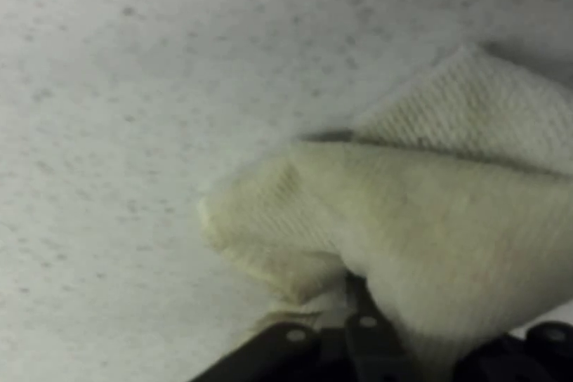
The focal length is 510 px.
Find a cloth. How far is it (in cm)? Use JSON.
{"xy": [464, 203], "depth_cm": 13.4}
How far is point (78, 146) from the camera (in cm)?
14.7
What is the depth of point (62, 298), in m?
0.179
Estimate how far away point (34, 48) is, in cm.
13.1
